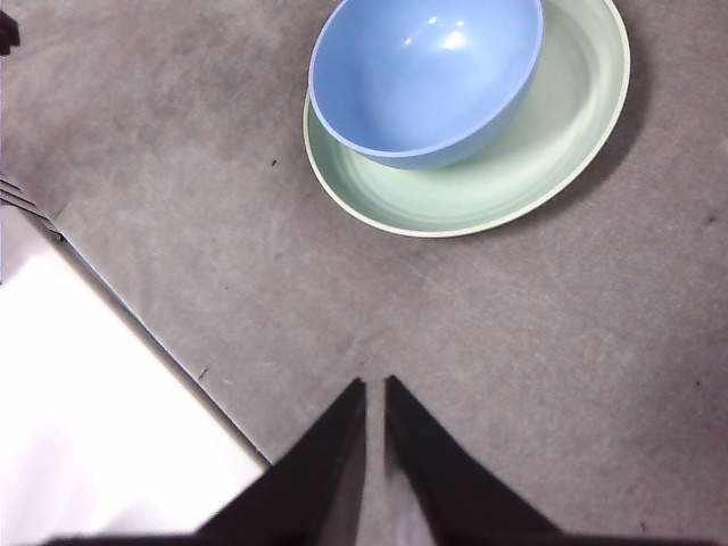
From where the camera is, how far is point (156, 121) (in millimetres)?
444

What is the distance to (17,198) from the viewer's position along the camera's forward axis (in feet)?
1.562

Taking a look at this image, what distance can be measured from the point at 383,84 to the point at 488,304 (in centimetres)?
16.9

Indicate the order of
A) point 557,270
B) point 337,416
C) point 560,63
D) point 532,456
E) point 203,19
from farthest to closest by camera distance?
point 203,19
point 560,63
point 557,270
point 532,456
point 337,416

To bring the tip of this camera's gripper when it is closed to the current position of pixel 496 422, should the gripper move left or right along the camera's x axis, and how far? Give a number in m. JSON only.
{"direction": "right", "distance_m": 0.064}

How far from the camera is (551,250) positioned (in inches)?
11.42

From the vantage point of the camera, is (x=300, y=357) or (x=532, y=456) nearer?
(x=532, y=456)

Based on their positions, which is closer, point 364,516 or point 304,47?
point 364,516

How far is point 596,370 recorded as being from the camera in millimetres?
263

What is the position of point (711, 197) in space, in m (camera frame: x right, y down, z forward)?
(0.177, -0.039, 0.269)

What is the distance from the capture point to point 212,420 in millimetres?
333

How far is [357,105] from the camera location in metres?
0.343

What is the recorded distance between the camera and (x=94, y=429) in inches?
14.34

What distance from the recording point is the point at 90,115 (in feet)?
1.573

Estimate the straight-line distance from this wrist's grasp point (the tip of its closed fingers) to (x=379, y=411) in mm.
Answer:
181

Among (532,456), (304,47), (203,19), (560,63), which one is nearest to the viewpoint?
(532,456)

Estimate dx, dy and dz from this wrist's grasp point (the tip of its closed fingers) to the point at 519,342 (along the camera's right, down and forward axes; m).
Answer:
(0.079, 0.010, 0.158)

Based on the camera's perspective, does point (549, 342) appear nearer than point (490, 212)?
Yes

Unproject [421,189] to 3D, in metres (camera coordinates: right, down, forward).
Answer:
(0.031, -0.053, 0.330)

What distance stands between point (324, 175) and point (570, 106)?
0.156m

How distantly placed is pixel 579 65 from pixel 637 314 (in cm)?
15.4

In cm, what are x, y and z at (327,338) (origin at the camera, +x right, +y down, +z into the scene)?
(-2.9, 4.2, 32.4)

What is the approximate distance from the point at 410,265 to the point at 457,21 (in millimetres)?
167

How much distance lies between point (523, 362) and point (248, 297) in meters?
0.187

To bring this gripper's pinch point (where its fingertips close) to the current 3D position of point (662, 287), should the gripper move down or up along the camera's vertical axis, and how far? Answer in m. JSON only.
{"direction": "up", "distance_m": 0.022}

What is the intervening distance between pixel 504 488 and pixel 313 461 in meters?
0.030

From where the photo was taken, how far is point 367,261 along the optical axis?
331 mm
